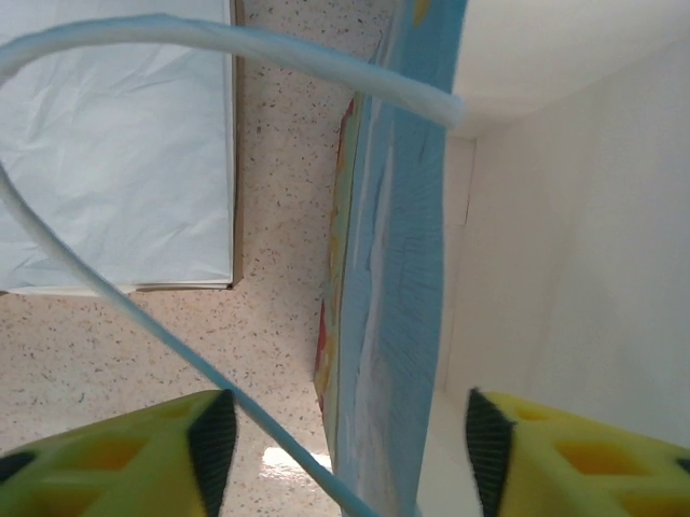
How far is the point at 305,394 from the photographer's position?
0.335 meters

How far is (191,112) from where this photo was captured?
9.99 inches

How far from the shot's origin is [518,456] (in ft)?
0.219

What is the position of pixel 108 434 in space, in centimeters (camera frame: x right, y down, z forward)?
(-3.9, 2.9, 6.9)

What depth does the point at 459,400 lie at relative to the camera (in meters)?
0.302

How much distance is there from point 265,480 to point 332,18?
0.367 metres

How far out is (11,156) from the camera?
24.5 centimetres

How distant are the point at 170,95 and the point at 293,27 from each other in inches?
4.74

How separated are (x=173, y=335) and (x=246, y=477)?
0.129 meters

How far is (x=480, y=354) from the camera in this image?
0.280 m

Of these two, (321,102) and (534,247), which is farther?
(321,102)

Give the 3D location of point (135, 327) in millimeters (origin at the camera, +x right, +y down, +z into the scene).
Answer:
(-158, 53, 315)

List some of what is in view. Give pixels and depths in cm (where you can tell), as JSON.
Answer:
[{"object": "pale cord handle", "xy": [270, 49]}, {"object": "white sheet", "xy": [119, 151], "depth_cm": 25.1}, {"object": "paper bag", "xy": [388, 269]}, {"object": "speckled counter", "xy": [280, 215], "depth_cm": 32.4}]

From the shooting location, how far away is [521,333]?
23.8cm

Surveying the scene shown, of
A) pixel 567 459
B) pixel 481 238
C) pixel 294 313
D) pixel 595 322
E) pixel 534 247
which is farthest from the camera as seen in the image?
pixel 294 313

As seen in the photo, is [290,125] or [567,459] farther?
[290,125]

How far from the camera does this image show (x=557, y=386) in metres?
0.202

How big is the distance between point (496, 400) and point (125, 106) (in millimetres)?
262
